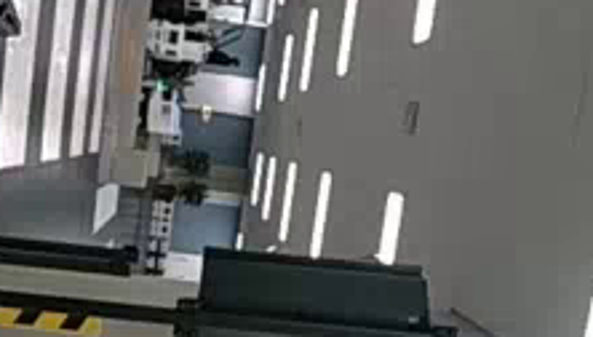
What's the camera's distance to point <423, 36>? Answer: 4.63 metres
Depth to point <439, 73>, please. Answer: 4.26 metres
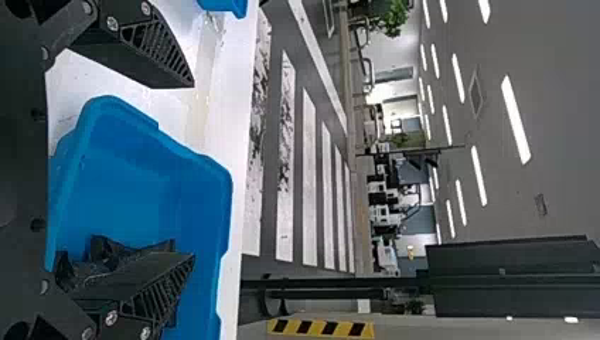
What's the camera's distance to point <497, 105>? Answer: 4.97 metres
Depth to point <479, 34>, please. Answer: 5.50 metres
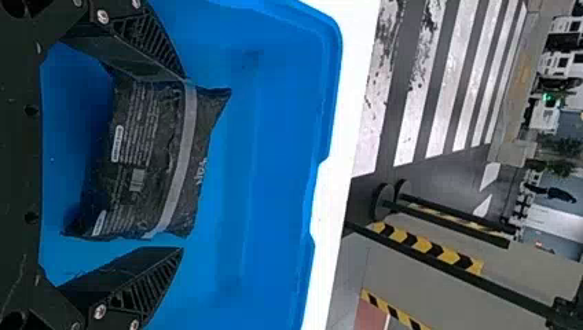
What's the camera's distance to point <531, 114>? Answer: 7.42 metres
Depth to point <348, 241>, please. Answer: 2.22 metres
